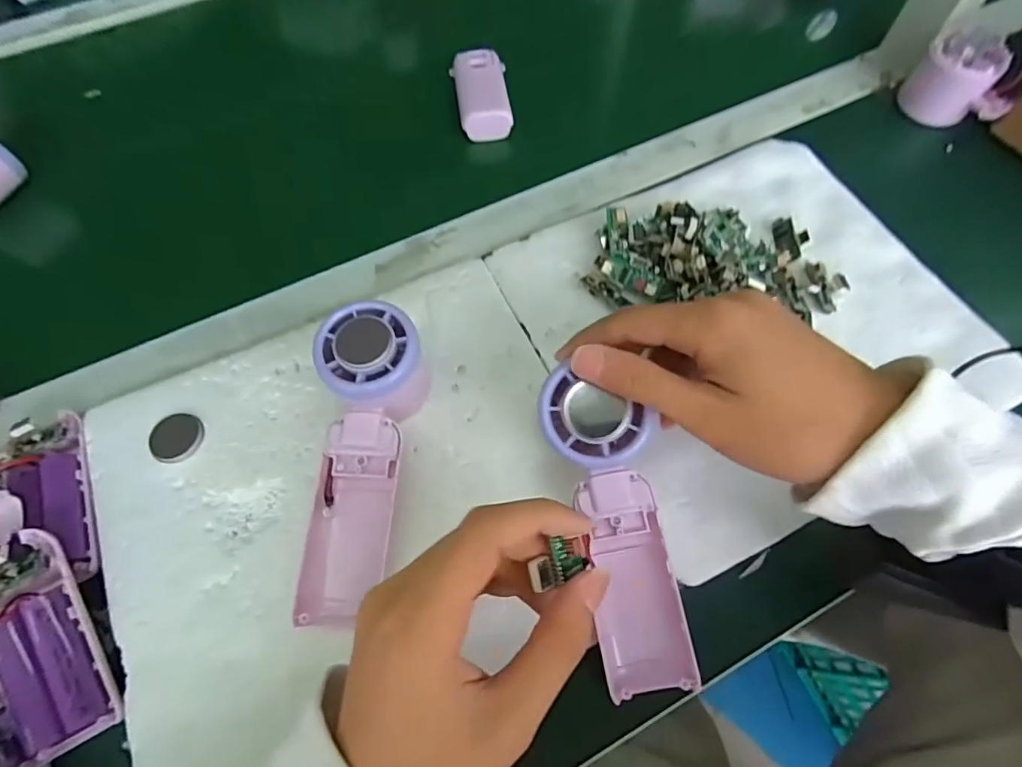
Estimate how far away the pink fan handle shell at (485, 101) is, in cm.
44.8
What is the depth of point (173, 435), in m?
0.308
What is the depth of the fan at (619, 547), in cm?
25.7
